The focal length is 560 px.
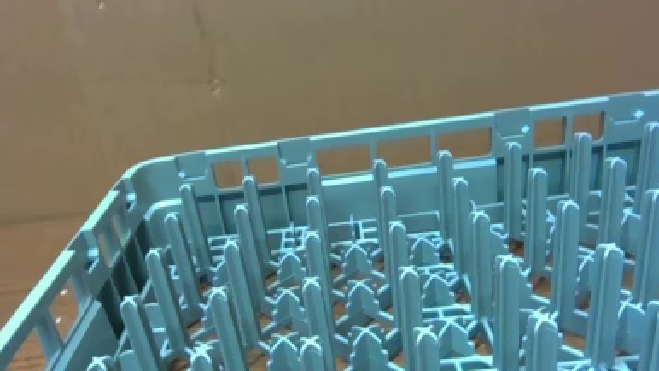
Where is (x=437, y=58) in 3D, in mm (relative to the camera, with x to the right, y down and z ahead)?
(109, -128, 577)

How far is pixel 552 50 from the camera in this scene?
57.2cm

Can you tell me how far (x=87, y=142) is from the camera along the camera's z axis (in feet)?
2.039

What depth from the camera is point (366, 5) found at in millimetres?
558

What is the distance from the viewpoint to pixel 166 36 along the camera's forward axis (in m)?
0.572

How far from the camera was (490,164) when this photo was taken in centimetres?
48.9

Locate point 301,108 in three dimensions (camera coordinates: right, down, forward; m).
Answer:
(-0.032, -0.083, 0.601)

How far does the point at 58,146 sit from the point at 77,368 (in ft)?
1.239

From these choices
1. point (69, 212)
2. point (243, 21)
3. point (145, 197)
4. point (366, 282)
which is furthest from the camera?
point (69, 212)

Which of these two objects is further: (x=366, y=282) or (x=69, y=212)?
(x=69, y=212)

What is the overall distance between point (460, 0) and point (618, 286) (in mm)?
330

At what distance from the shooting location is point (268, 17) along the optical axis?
56.3 cm

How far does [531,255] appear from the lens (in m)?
0.438

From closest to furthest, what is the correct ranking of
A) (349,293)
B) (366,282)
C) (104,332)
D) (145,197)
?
(104,332) < (349,293) < (366,282) < (145,197)

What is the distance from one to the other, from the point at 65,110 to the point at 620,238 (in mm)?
563

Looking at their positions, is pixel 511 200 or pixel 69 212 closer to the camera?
pixel 511 200

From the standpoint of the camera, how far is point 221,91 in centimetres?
59.4

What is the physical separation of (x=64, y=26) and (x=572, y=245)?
525 mm

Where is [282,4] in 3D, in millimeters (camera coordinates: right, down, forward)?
(-48, -181, 558)

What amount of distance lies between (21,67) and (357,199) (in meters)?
0.402

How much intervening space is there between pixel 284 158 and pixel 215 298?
207 mm

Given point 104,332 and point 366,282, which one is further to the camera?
point 366,282

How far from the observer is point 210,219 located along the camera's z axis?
1.650 feet
